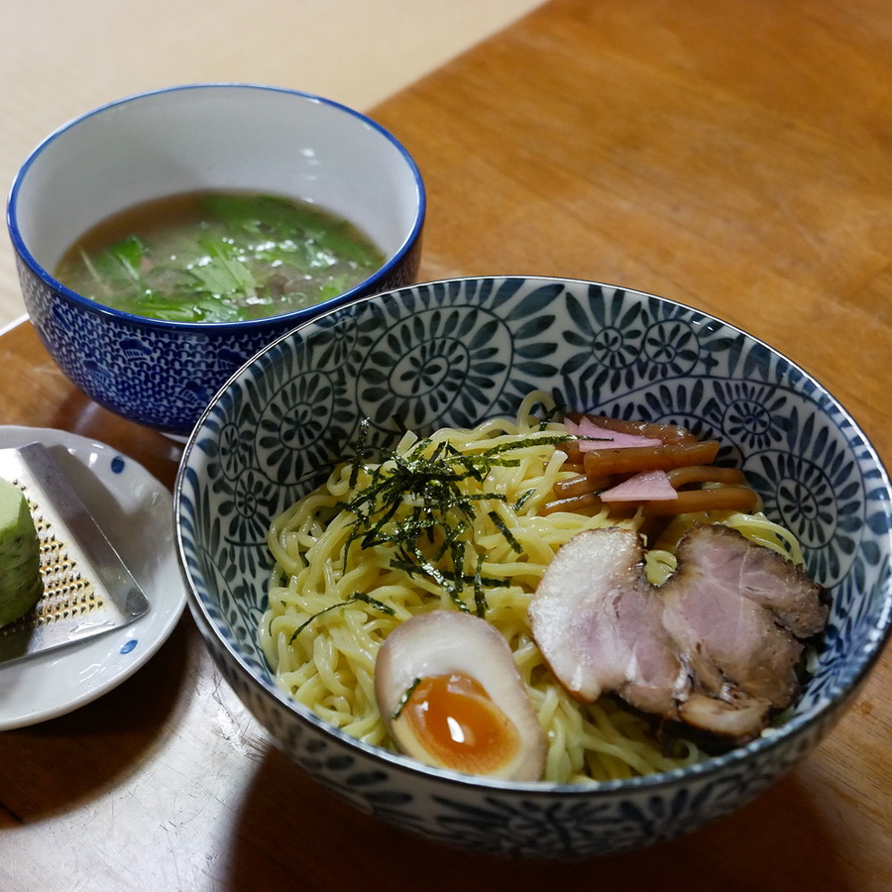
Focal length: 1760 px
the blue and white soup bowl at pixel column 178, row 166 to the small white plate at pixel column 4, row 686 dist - 208 mm.
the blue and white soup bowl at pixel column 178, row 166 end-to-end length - 133 mm.
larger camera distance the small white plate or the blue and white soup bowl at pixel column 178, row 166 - The blue and white soup bowl.
